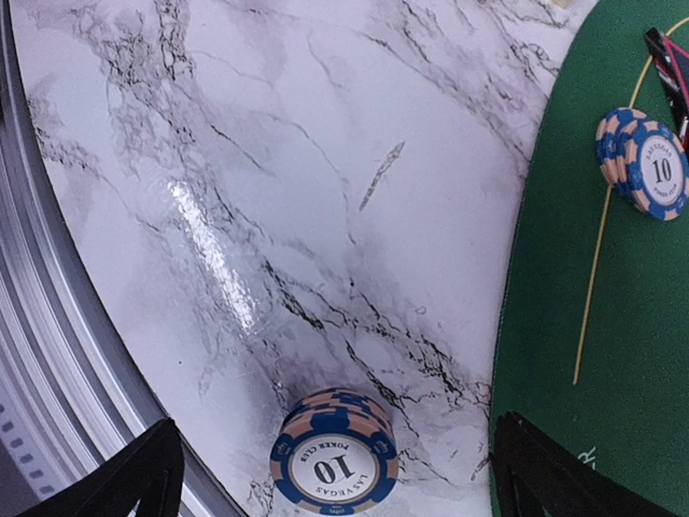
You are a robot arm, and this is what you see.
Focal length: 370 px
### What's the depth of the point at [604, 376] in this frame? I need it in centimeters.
12.2 cm

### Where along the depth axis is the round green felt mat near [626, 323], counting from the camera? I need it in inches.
4.8 in

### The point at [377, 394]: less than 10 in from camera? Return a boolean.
True

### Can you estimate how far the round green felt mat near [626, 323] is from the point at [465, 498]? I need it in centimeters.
10.1 cm

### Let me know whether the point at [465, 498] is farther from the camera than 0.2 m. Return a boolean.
False

